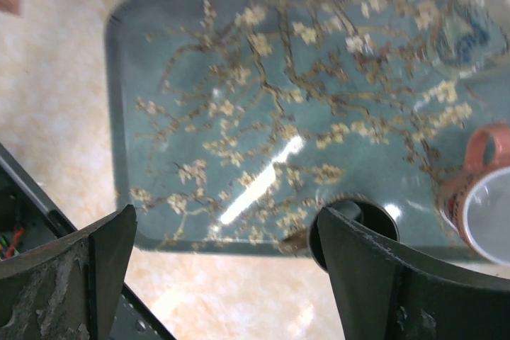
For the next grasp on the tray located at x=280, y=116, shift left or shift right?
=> Right.
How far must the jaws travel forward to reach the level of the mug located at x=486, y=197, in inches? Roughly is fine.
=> 3 inches.
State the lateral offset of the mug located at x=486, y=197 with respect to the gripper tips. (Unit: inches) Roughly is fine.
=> 9 inches right.
